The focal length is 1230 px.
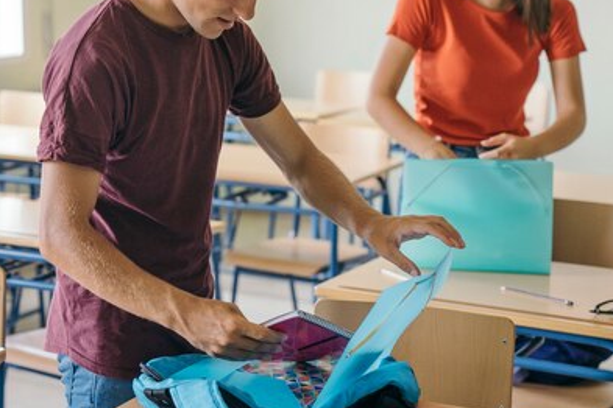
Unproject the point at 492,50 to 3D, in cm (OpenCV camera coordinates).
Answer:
(45, -38, 302)

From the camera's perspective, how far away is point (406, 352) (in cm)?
224

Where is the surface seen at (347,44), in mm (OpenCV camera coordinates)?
(219, -864, 6651)

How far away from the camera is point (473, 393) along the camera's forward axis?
215 centimetres

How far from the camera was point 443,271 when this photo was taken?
1.68m

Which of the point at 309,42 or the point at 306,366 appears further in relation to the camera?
the point at 309,42

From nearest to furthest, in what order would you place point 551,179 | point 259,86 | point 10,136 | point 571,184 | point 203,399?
point 203,399
point 259,86
point 551,179
point 571,184
point 10,136

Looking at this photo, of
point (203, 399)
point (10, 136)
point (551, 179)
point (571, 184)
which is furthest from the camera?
point (10, 136)

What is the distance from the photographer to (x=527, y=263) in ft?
9.11

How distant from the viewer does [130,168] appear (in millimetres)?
1724

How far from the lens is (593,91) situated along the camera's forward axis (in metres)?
6.12

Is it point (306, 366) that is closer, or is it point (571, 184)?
point (306, 366)

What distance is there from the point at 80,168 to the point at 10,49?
4.50 meters

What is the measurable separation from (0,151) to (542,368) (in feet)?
8.10

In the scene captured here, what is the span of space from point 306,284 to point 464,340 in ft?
11.0

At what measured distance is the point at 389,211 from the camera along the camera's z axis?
15.5 feet

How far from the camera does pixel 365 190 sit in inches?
174

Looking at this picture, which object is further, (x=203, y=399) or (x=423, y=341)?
(x=423, y=341)

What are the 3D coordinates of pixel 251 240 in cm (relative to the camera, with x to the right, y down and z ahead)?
(-27, 18, 616)

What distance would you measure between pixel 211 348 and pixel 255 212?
5262 mm

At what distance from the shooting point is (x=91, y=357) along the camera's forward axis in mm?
1787

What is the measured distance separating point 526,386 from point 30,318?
2418 millimetres

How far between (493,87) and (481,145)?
145mm
